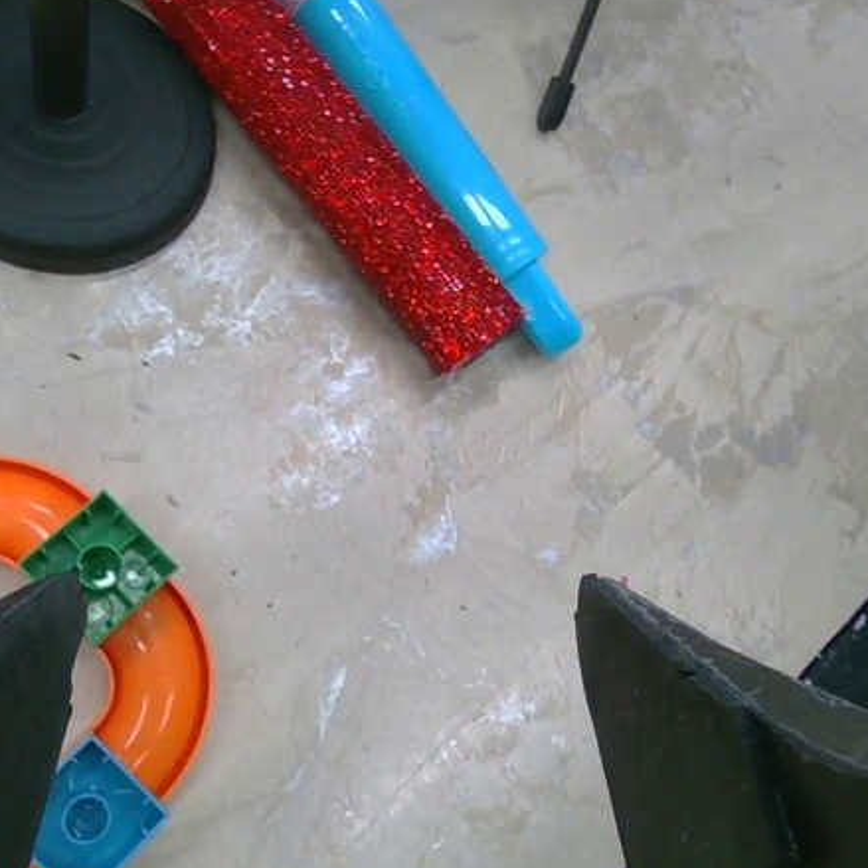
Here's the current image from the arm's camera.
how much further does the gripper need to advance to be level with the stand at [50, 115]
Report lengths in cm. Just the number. 20
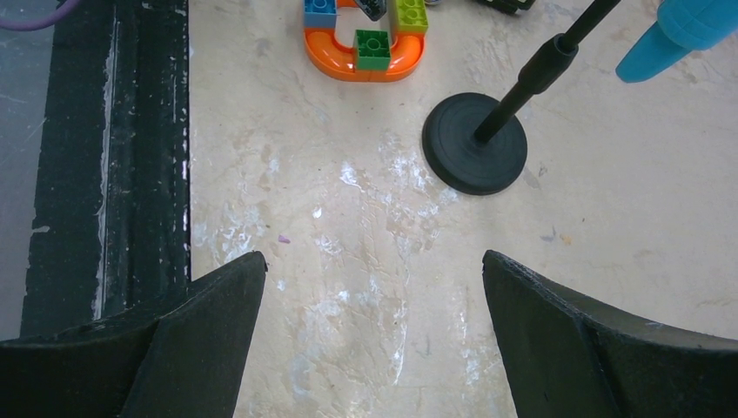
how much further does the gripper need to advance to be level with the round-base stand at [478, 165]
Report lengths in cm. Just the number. 20
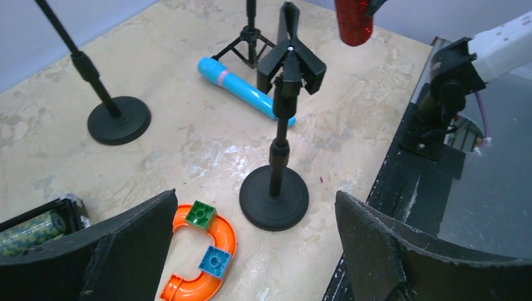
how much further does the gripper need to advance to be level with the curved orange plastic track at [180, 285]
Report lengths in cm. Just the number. 2
